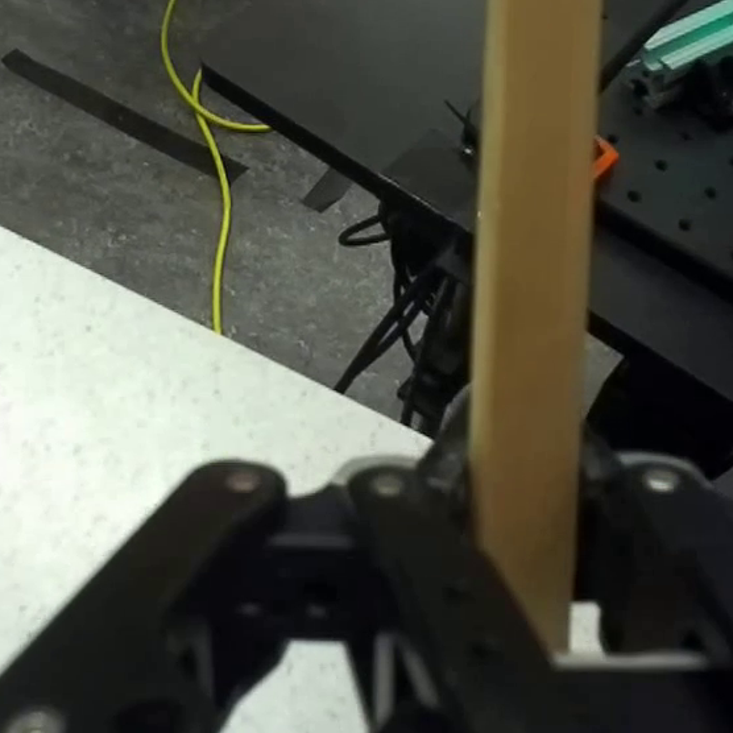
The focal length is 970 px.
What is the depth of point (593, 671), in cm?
9.4
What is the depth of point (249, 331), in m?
1.33
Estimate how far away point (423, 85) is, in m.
0.49
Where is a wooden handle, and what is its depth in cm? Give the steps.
Pixel: (538, 170)
Edges: (474, 238), (590, 243)
Apparent span = √((590 - 474)² + (243 - 238)²) = 116 px
True span ≈ 1.6 cm
Distance = focal length × true span / apparent span = 970 × 1.6 / 116 = 13.4 cm
